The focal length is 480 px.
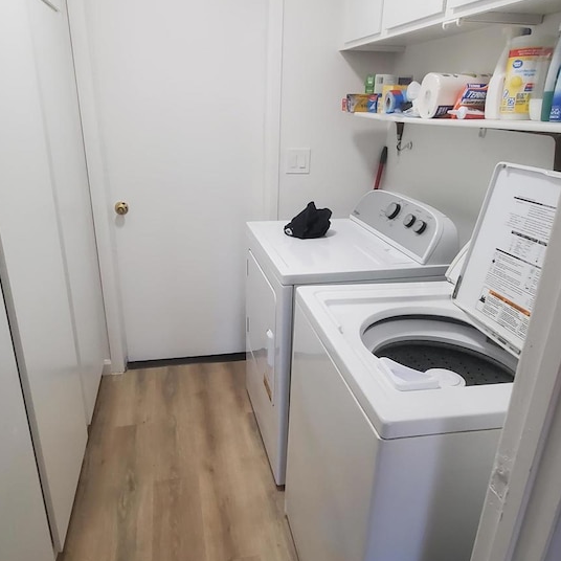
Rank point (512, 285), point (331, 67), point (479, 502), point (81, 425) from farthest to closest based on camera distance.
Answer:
point (331, 67) → point (81, 425) → point (512, 285) → point (479, 502)

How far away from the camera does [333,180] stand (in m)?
2.58

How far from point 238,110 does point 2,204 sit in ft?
4.84

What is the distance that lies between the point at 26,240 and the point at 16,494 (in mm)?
683

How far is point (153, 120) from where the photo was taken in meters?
2.33

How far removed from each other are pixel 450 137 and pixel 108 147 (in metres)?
1.57

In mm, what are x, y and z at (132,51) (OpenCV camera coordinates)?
(-690, -1064, 2207)

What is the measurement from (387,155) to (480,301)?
1.41 meters

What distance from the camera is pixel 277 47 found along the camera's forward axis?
7.57ft

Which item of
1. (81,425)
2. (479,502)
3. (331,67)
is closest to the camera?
(479,502)

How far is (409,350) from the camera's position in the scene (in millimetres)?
1473

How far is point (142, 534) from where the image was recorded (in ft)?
5.63

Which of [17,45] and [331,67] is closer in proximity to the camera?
[17,45]

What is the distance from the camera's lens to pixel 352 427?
1.05 metres

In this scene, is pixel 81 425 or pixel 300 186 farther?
pixel 300 186

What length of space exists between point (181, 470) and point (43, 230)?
3.77ft

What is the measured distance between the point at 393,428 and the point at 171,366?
2074 millimetres

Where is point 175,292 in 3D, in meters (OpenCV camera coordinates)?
(-0.59, 0.07, 2.66)

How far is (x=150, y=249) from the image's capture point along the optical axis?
253 cm

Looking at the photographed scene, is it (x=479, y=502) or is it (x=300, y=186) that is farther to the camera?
(x=300, y=186)

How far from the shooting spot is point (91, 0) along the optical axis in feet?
6.90

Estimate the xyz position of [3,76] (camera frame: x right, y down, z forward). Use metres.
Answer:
(-0.73, -0.54, 1.24)

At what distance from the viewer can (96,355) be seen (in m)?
2.36
